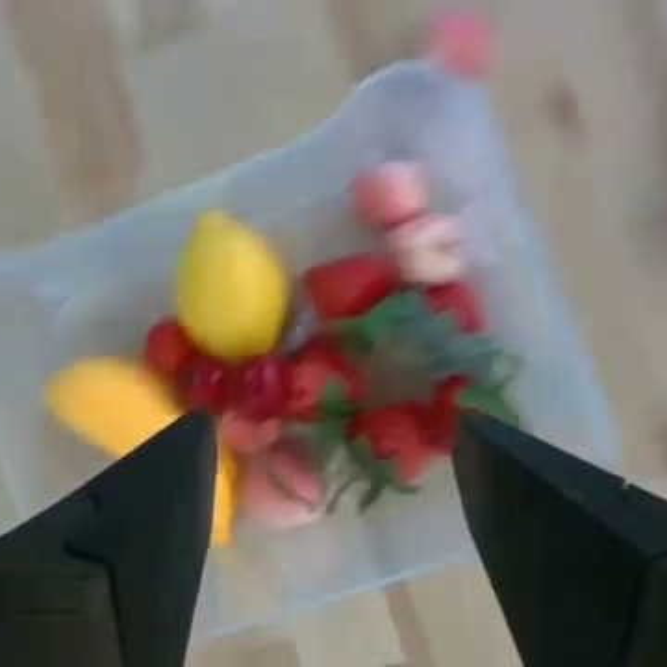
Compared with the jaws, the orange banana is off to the left.
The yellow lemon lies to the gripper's left.
